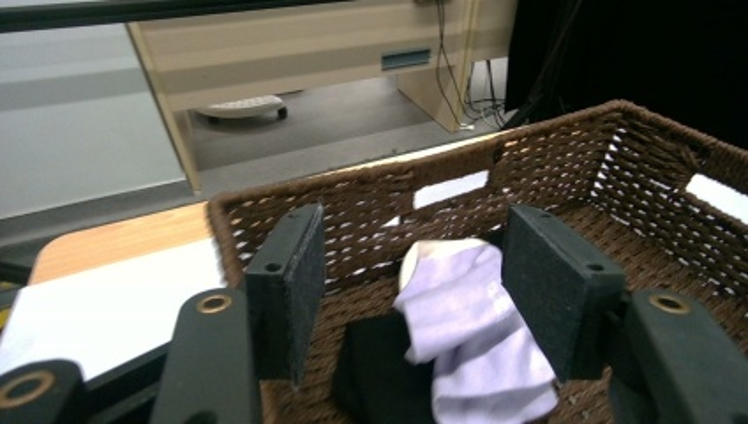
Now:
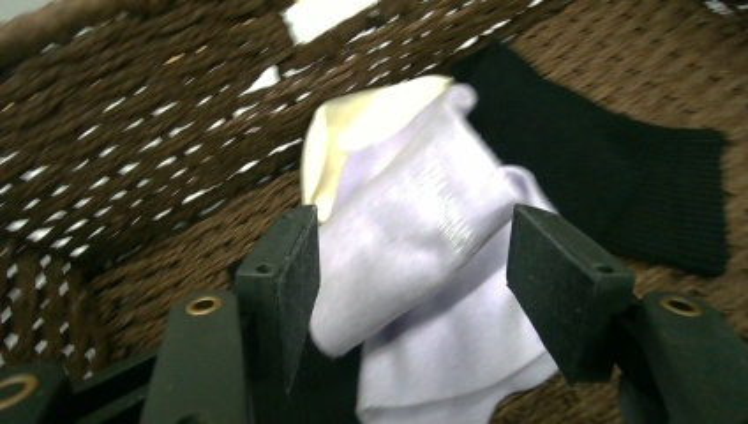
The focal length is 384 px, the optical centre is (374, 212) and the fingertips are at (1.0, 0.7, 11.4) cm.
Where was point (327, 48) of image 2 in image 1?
[426, 213]
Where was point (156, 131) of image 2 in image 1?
[337, 235]
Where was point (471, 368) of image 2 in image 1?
[501, 380]
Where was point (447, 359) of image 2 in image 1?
[486, 375]
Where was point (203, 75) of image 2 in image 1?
[369, 213]
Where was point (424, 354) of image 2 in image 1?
[473, 372]
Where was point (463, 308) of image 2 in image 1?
[495, 350]
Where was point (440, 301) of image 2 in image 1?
[482, 347]
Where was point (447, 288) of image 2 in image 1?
[486, 339]
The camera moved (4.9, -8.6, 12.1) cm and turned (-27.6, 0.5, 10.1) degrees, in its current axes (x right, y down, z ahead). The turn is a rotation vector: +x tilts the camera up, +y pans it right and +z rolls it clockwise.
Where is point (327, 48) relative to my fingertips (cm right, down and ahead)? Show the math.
In image 1: (426, 213)
Lens distortion: small
Corrected for the turn = (426, 213) rotated by (27.6, -0.5, -10.1) degrees = (410, 3)
Shift in x = 410 - 327 = 83 px
Pixels from centre = 410 - 374 = 36 px
Depth = (focal length * move right - pixels from centre * move ahead) / shift = (384 * 4.9 - 36 * 12.1) / 83 = (1881.6 - 435.6) / 83 = 1446 / 83 = 17.4 cm
Right of the camera = (x - centre x) * depth / focal length = (327 - 374) * 17.4 / 384 = -2.1 cm
Down from the camera = (y - centre y) * depth / focal length = (48 - 212) * 17.4 / 384 = -7.4 cm
Offset = (right, down, depth) - fingertips = (-2.1, -7.4, 17.4) - (1.0, 0.7, 11.4) = (-3.1, -8.1, 6.0) cm
Would the fingertips close on that exact spot? no
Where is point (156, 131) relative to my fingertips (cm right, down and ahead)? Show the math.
In image 1: (337, 235)
Lens distortion: small
Corrected for the turn = (337, 235) rotated by (27.6, -0.5, -10.1) degrees = (318, 48)
Shift in x = 318 - 156 = 162 px
Pixels from centre = 318 - 374 = -56 px
Depth = (focal length * move right - pixels from centre * move ahead) / shift = (384 * 4.9 - (-56) * 12.1) / 162 = (1881.6 - (-677.6)) / 162 = 2559.2 / 162 = 15.8 cm
Right of the camera = (x - centre x) * depth / focal length = (156 - 374) * 15.8 / 384 = -9.0 cm
Down from the camera = (y - centre y) * depth / focal length = (131 - 212) * 15.8 / 384 = -3.3 cm
Offset = (right, down, depth) - fingertips = (-9.0, -3.3, 15.8) - (1.0, 0.7, 11.4) = (-10.0, -4.0, 4.4) cm
Would the fingertips close on that exact spot? no
